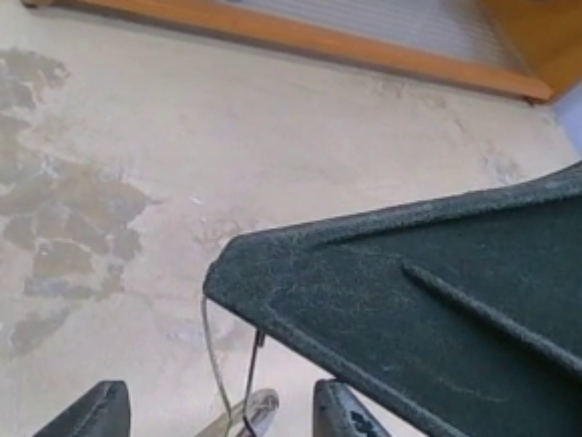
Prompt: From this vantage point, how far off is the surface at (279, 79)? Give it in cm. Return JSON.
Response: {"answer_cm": 52.9}

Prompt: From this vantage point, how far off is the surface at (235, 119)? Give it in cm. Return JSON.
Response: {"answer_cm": 48.0}

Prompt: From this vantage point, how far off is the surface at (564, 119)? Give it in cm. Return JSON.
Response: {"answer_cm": 76.9}

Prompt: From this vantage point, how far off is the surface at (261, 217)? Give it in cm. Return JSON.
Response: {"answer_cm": 44.7}

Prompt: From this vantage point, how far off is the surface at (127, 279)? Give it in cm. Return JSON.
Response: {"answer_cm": 36.9}

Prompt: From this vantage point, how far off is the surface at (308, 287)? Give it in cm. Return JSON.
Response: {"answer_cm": 14.2}

